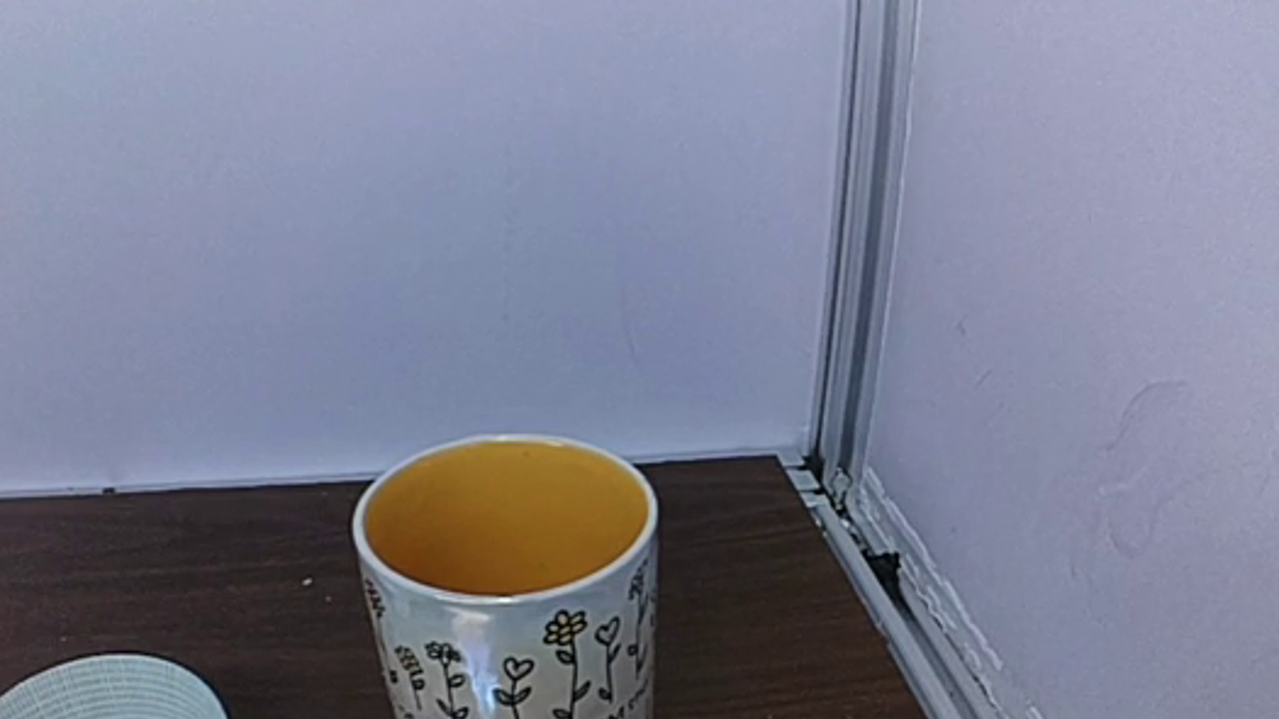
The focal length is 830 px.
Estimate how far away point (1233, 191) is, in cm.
21.9
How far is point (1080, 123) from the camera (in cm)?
29.1
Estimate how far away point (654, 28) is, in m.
0.414
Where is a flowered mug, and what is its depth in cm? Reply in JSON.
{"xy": [512, 634], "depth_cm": 20.2}
